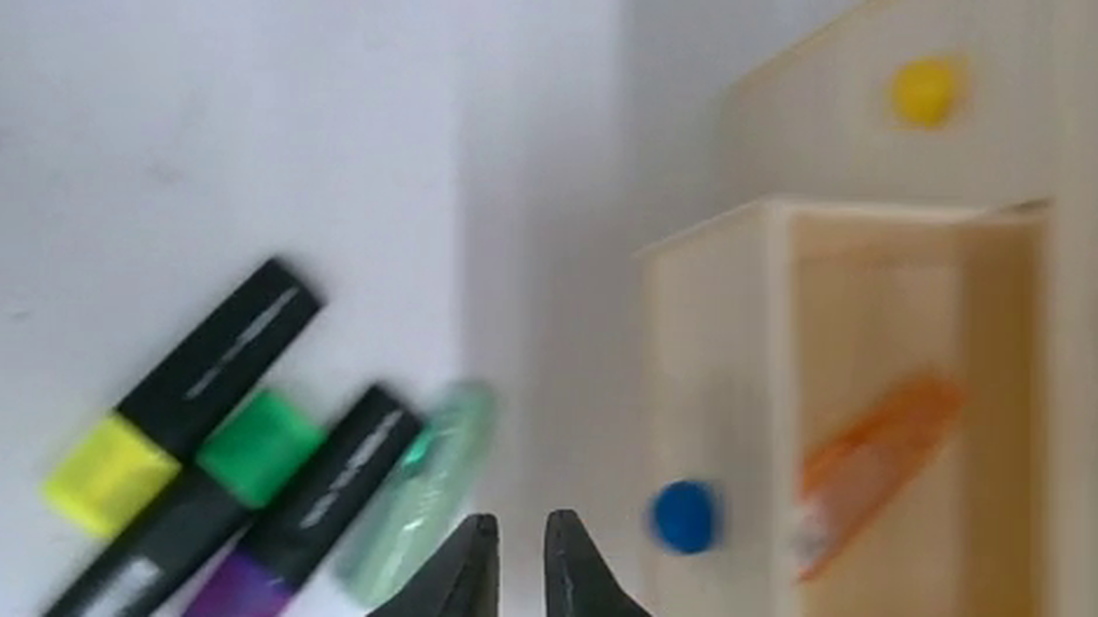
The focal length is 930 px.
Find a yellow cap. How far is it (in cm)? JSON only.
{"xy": [117, 466], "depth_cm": 28.4}
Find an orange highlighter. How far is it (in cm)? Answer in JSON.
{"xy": [865, 463], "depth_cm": 27.8}
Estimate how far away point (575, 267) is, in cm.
34.8
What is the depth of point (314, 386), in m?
0.32
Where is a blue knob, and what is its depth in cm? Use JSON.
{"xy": [683, 510], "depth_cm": 23.0}
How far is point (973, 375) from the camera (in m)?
0.28
